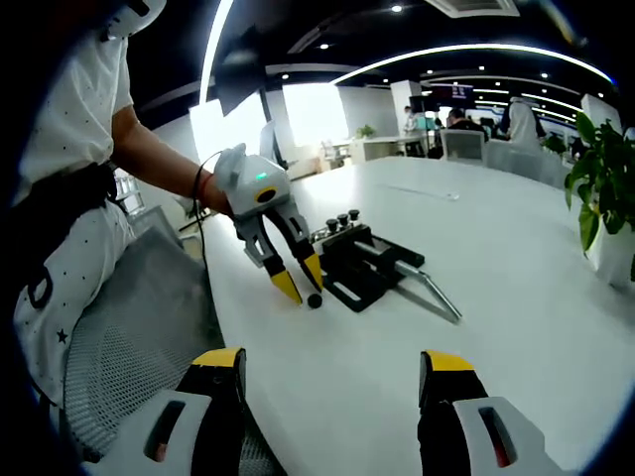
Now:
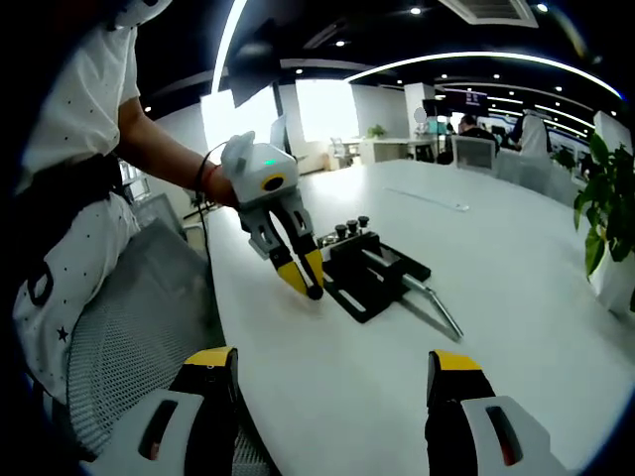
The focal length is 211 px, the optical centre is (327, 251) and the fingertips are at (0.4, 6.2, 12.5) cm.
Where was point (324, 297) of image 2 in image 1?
[322, 294]
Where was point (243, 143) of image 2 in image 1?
[235, 157]
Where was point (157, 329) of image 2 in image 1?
[156, 335]
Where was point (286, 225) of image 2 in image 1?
[283, 231]
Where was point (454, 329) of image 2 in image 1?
[452, 311]
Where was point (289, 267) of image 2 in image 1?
[282, 276]
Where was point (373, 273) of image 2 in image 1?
[367, 263]
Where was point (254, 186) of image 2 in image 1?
[248, 199]
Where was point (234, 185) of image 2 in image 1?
[228, 197]
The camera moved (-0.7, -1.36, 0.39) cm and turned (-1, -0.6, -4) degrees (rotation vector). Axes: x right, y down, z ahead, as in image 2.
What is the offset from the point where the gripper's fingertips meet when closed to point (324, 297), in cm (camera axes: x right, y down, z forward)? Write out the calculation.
Match in image 1: (322, 294)
Lens distortion: small
Without the rotation = (322, 294) rotated by (1, 0.6, 4) degrees = (321, 290)
Parallax in y = 290 - 297 = -7 px, too small to triangulate
Depth ≈ 28.8 cm
Right of the camera = (x - centre x) · depth / focal length = (324 - 327) · 28.8 / 211 = -0.4 cm
Down from the camera = (y - centre y) · depth / focal length = (297 - 251) · 28.8 / 211 = 6.3 cm
Offset = (right, down, depth) - fingertips = (-0.4, 6.3, 28.8) - (0.4, 6.2, 12.5) = (-0.8, 0.1, 16.3) cm
Between the fingers? no
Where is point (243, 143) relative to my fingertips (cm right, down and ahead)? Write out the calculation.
Match in image 1: (235, 157)
Lens distortion: too large to triangulate
Depth ≈ 19.3 cm
Right of the camera ≈ -9.0 cm
Down from the camera ≈ -11.7 cm
Offset = (right, down, depth) - fingertips = (-9.0, -11.7, 19.3) - (0.4, 6.2, 12.5) = (-9.4, -17.9, 6.8) cm
Between the fingers? no
